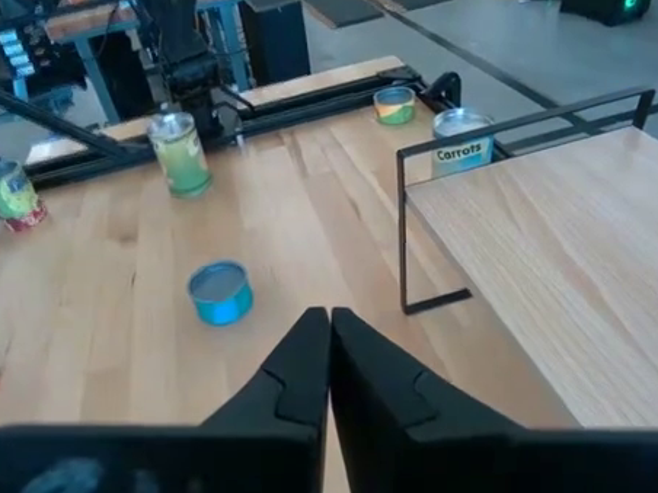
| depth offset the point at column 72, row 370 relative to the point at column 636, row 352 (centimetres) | 21 |
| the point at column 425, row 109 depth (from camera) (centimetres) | 78 |
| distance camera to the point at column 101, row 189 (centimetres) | 72 |
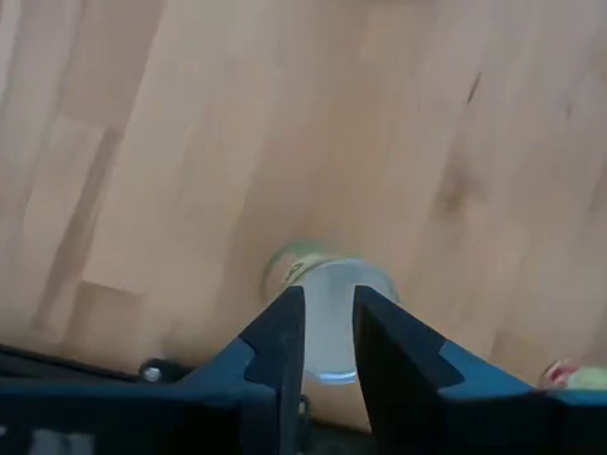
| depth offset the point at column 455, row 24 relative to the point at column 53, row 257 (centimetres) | 5 |
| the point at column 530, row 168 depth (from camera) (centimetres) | 34 |
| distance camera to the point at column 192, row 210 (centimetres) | 29 |
